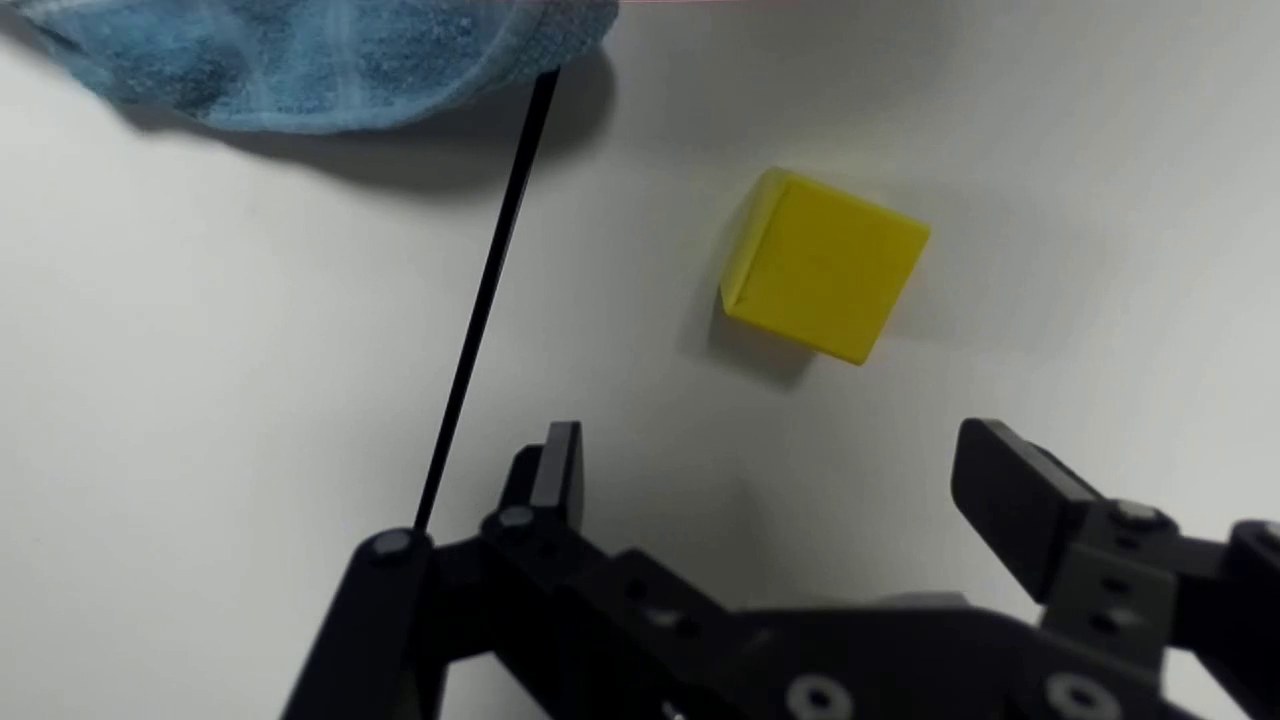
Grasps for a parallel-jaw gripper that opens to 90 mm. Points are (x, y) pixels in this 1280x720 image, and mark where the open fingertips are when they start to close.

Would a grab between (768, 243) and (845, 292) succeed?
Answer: No

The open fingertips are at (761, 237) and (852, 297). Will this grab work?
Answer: No

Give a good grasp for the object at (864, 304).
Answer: [[715, 318], [916, 202]]

